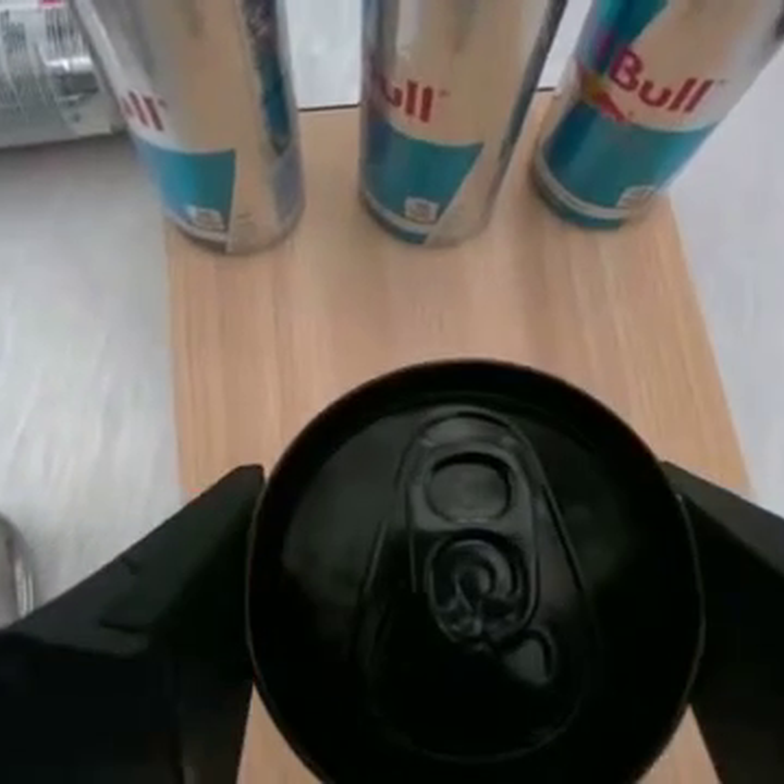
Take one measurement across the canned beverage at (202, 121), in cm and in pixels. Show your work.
Actual size ≈ 4.6 cm
Edge pixels: (130, 130), (294, 111)
Apparent size = √((294 - 130)² + (130 - 111)²) = 165 px
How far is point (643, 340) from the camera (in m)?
0.262
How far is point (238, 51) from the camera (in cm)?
16.9
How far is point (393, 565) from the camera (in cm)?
8.4
